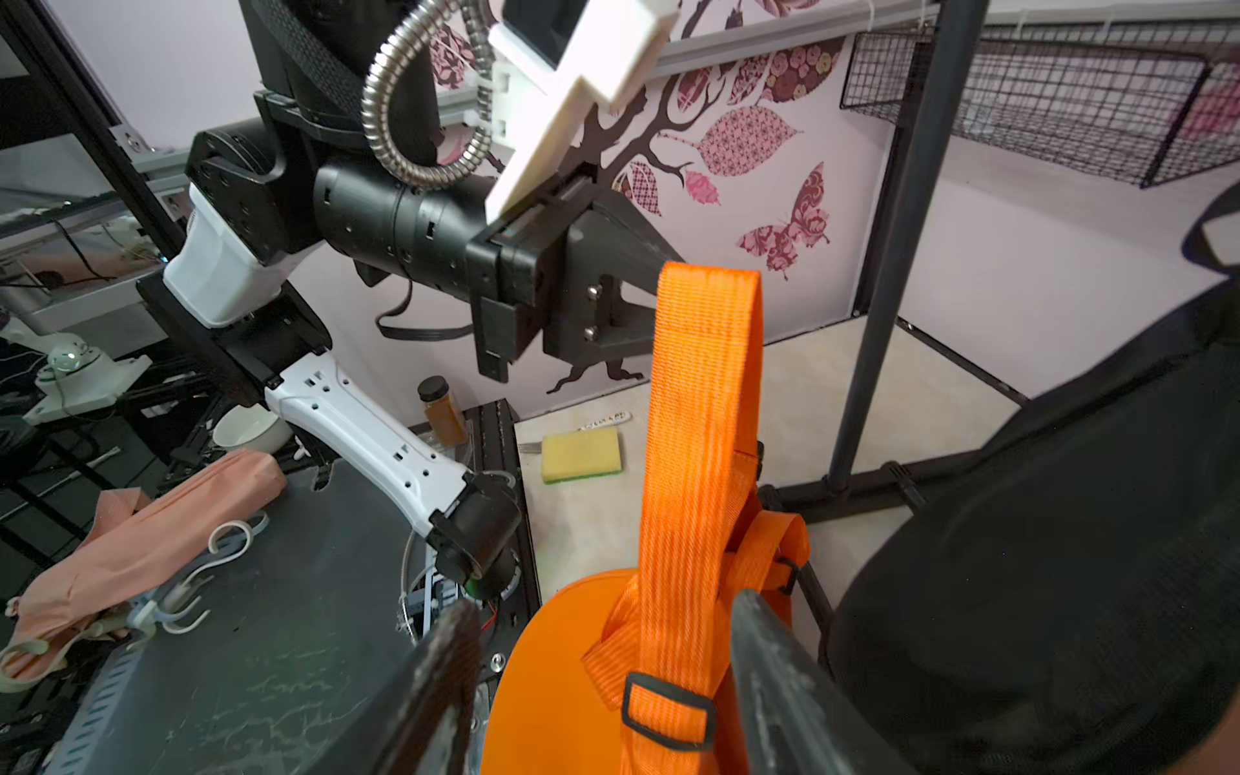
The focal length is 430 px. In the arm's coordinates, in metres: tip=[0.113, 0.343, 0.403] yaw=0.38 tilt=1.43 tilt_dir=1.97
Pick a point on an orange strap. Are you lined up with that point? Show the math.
Orange strap: pixel (712, 542)
Spot straight below the gripper: below the picture
Offset right in the picture ~ 0.036 m
Offset up in the picture ~ 0.063 m
Picture right, in the arm's axes = (cos(yaw), sin(yaw)) = (cos(0.38), sin(0.38)) = (0.929, 0.371)
Picture up, in the arm's axes = (-sin(yaw), cos(yaw)) = (-0.371, 0.929)
Move = offset right * picture right + offset up * picture up = 0.036 * (0.929, 0.371) + 0.063 * (-0.371, 0.929) = (0.010, 0.072) m
New position = tip + move = (0.113, 0.343) + (0.010, 0.072) = (0.123, 0.415) m
Length of the move = sqrt(0.010**2 + 0.072**2) = 0.073 m
Lined up (within 0.02 m)? 0.073 >= 0.02, so no
